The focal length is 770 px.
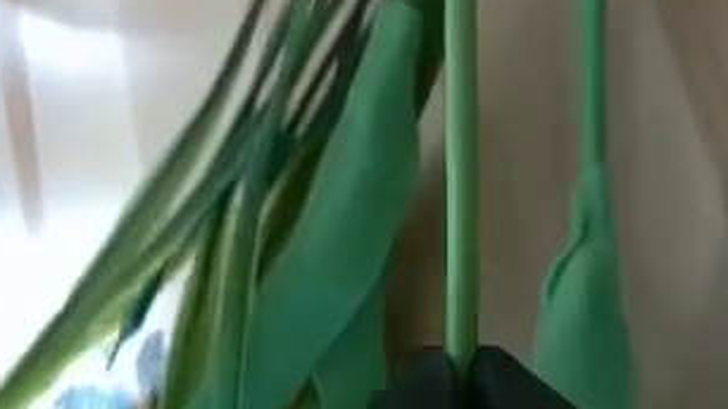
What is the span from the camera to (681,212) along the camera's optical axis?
128mm

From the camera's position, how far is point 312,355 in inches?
4.86

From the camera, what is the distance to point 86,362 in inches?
8.23

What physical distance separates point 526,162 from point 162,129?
104 millimetres

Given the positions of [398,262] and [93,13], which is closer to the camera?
[398,262]

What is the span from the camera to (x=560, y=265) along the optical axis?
131 mm

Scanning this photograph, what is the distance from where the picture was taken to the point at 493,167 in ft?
0.489

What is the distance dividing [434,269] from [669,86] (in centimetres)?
5.5

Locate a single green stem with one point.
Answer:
(460, 296)

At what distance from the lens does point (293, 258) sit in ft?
0.407

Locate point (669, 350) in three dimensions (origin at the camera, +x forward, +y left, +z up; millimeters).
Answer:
(125, -51, -24)

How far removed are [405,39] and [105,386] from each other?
13.0 cm

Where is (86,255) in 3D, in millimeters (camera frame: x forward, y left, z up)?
(216, 77, -14)

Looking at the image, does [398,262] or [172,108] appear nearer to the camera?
[398,262]

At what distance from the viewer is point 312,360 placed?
12.4cm

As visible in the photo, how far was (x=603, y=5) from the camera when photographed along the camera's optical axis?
14.1cm

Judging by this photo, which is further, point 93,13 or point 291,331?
point 93,13

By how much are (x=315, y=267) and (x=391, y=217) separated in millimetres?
15
